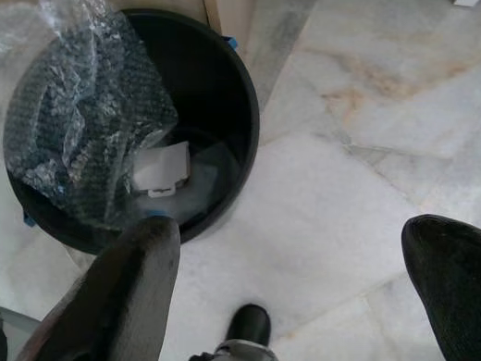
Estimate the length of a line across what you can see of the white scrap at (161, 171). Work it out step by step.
True span ≈ 8.3 cm
Edges: (157, 147), (166, 196)
Span in pixels = √((166 - 157)² + (196 - 147)²) = 50 px
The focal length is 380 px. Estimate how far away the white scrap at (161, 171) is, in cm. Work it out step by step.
Depth = focal length · true span / span in pixels = 380 · 8.3 / 50 = 63.1 cm
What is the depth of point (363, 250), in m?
0.632
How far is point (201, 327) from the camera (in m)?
0.634
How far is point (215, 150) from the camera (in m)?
0.650
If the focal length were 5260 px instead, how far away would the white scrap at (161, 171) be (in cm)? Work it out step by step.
Depth = focal length · true span / span in pixels = 5260 · 8.3 / 50 = 873.2 cm
